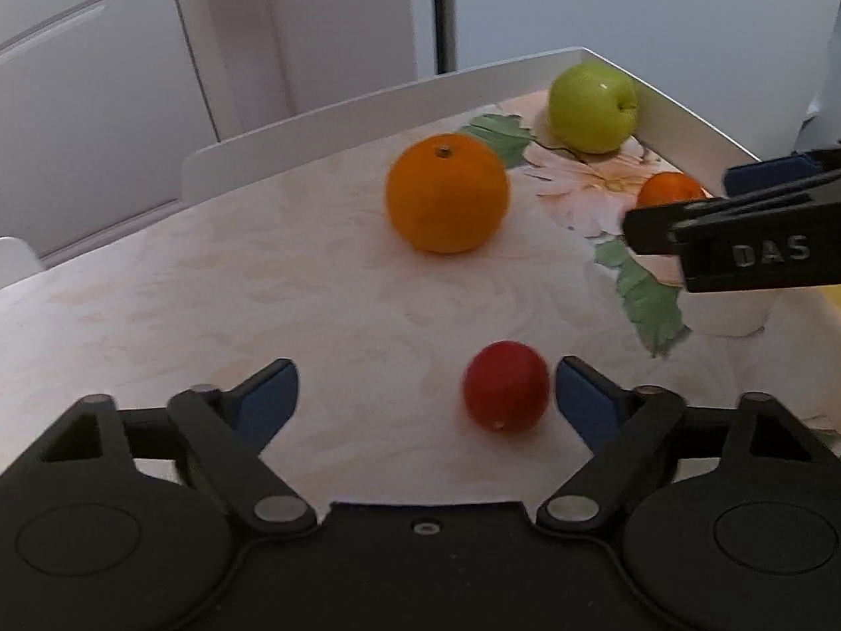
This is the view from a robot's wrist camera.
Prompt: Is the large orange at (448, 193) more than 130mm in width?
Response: no

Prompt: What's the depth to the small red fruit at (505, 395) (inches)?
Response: 6.1in

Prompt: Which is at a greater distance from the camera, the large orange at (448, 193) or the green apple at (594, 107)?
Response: the green apple

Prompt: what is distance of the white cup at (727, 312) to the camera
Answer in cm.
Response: 19.5cm

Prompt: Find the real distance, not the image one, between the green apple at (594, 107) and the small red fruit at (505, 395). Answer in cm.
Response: 17.6cm

